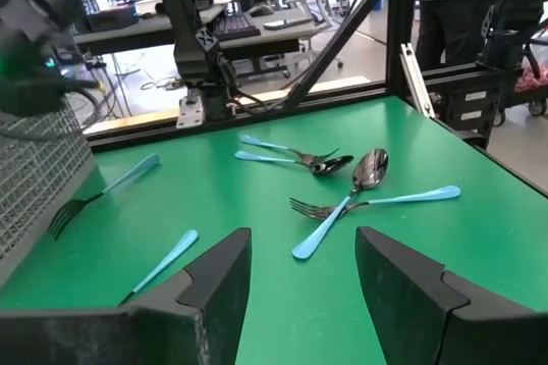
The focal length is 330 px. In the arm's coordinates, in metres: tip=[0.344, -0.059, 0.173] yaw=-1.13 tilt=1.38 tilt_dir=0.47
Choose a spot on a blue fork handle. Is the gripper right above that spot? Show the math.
Blue fork handle: pixel (241, 155)
Spot straight below the gripper: below the picture
Gap right in the picture ≈ -0.096 m
Gap up in the picture ≈ 0.399 m
Picture right, in the arm's axes = (cos(yaw), sin(yaw)) = (cos(-1.13), sin(-1.13)) = (0.427, -0.904)
Picture up, in the arm's axes = (-sin(yaw), cos(yaw)) = (0.904, 0.427)
Move = gap right × picture right + gap up × picture up = -0.096 × (0.427, -0.904) + 0.399 × (0.904, 0.427) = (0.320, 0.257) m
New position = tip + move = (0.344, -0.059) + (0.320, 0.257) = (0.664, 0.198) m
Distance to move = √(0.320² + 0.257²) = 0.410 m
Lined up (within 0.02 m)? 0.410 ≥ 0.02, so no
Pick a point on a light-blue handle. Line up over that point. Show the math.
Light-blue handle: pixel (303, 251)
Spot straight below the gripper: below the picture
Gap right in the picture ≈ -0.010 m
Gap up in the picture ≈ 0.175 m
Picture right, in the arm's axes = (cos(yaw), sin(yaw)) = (cos(-1.13), sin(-1.13)) = (0.427, -0.904)
Picture up, in the arm's axes = (-sin(yaw), cos(yaw)) = (0.904, 0.427)
Move = gap right × picture right + gap up × picture up = -0.010 × (0.427, -0.904) + 0.175 × (0.904, 0.427) = (0.154, 0.084) m
New position = tip + move = (0.344, -0.059) + (0.154, 0.084) = (0.498, 0.025) m
Distance to move = √(0.154² + 0.084²) = 0.175 m
Lined up to begin with (within 0.02 m)? 0.175 ≥ 0.02, so no
